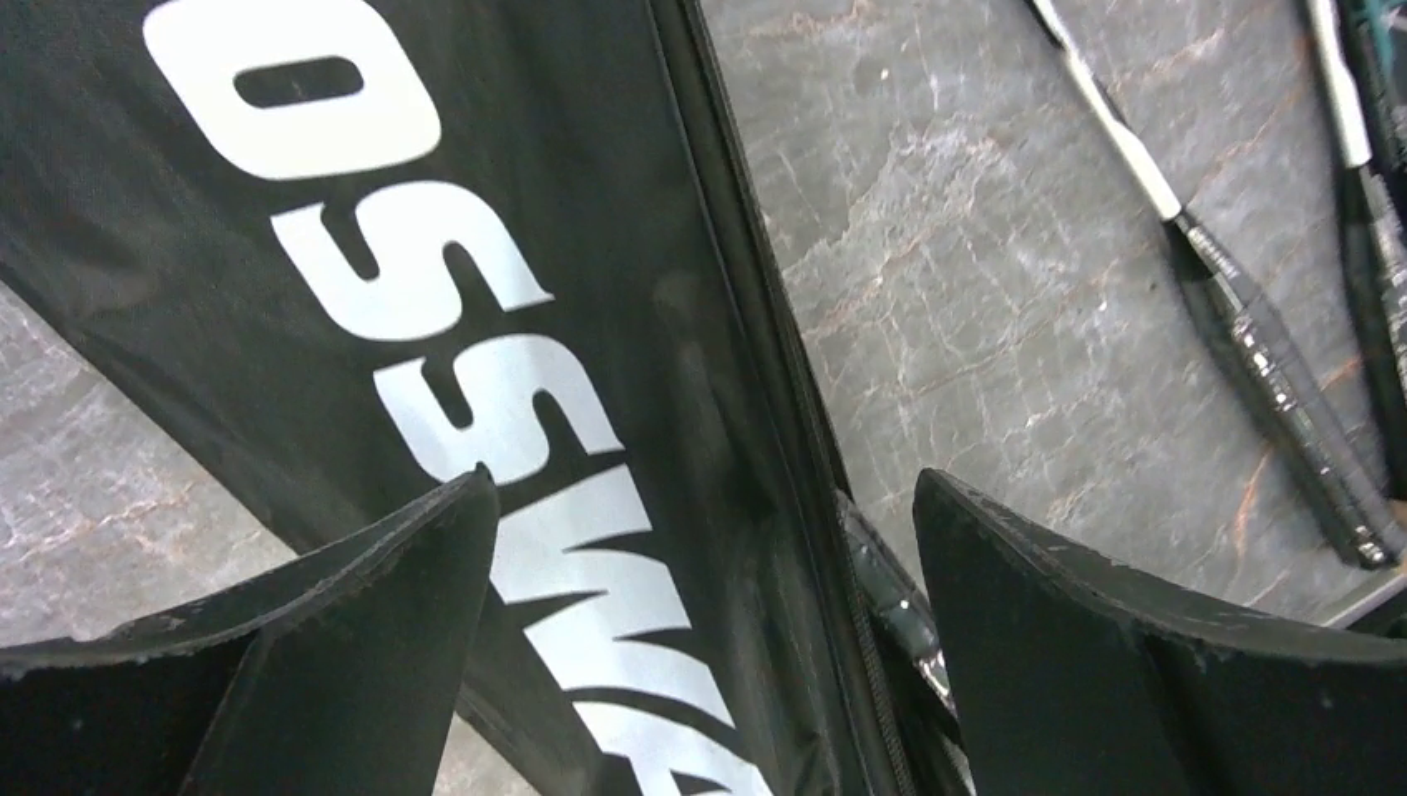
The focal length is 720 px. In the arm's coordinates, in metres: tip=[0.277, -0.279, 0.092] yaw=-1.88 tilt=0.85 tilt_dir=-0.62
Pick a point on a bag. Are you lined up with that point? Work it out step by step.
Bag: at (384, 232)
Going straight down, the gripper lands at: (629, 443)
Gap right in the picture ≈ -0.066 m
Gap up in the picture ≈ 0.061 m
Picture right, in the arm's axes = (cos(yaw), sin(yaw)) = (cos(-1.88), sin(-1.88)) = (-0.304, -0.953)
Picture up, in the arm's axes = (-sin(yaw), cos(yaw)) = (0.953, -0.304)
Move = gap right × picture right + gap up × picture up = -0.066 × (-0.304, -0.953) + 0.061 × (0.953, -0.304) = (0.078, 0.044) m
Target = tip + move = (0.277, -0.279) + (0.078, 0.044) = (0.355, -0.235) m
Distance to move = √(0.078² + 0.044²) = 0.090 m
Lined up (within 0.02 m)? 0.090 ≥ 0.02, so no
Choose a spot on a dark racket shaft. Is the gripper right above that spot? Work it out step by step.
Dark racket shaft: at (1233, 314)
Going straight down, the gripper lands at: (629, 443)
Gap right in the picture ≈ 0.241 m
Gap up in the picture ≈ 0.039 m
Picture right, in the arm's axes = (cos(yaw), sin(yaw)) = (cos(-1.88), sin(-1.88)) = (-0.304, -0.953)
Picture up, in the arm's axes = (-sin(yaw), cos(yaw)) = (0.953, -0.304)
Move = gap right × picture right + gap up × picture up = 0.241 × (-0.304, -0.953) + 0.039 × (0.953, -0.304) = (-0.036, -0.242) m
Target = tip + move = (0.277, -0.279) + (-0.036, -0.242) = (0.241, -0.521) m
Distance to move = √((-0.036)² + (-0.242)²) = 0.245 m
Lined up (within 0.02 m)? 0.245 ≥ 0.02, so no
